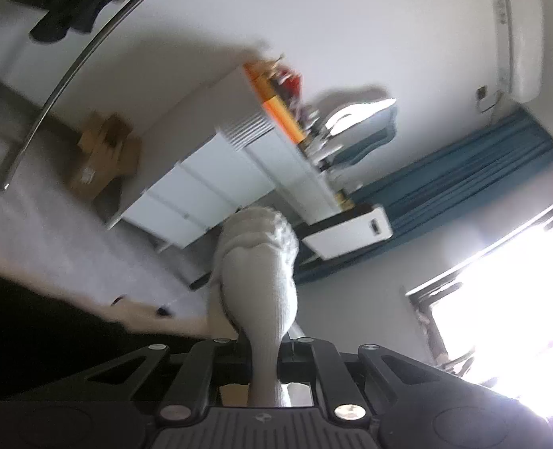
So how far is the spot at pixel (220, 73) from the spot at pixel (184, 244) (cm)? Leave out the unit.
79.4
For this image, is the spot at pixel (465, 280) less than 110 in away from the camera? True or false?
True
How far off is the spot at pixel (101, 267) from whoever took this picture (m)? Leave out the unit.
1.005
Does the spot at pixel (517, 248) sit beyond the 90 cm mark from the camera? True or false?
True
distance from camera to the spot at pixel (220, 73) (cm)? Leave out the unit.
116.8
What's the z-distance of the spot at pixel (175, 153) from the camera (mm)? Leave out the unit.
1027
